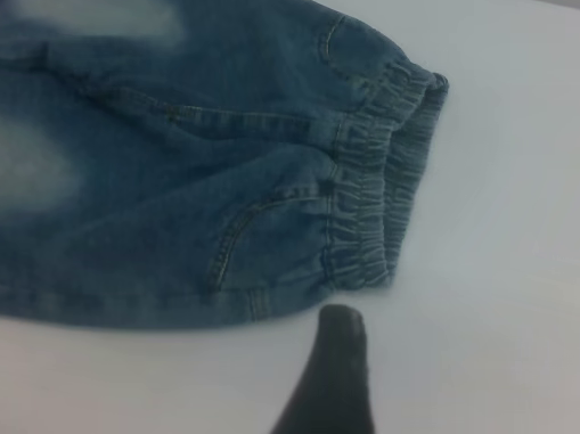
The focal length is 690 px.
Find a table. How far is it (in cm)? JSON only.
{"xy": [542, 228], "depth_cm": 52.4}
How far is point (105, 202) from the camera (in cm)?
51.4
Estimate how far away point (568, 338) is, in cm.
46.5
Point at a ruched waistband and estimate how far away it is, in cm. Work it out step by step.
Position in the image: (365, 189)
Edge pixels: (337, 164), (416, 187)
Span in pixels = sqrt((416 - 337)^2 + (187 - 164)^2) = 82 px
True span: about 6.4 cm
Depth = focal length * true span / span in pixels = 690 * 6.4 / 82 = 53.9 cm
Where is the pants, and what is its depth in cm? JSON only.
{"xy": [155, 162], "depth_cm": 53.9}
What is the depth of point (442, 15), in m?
0.700
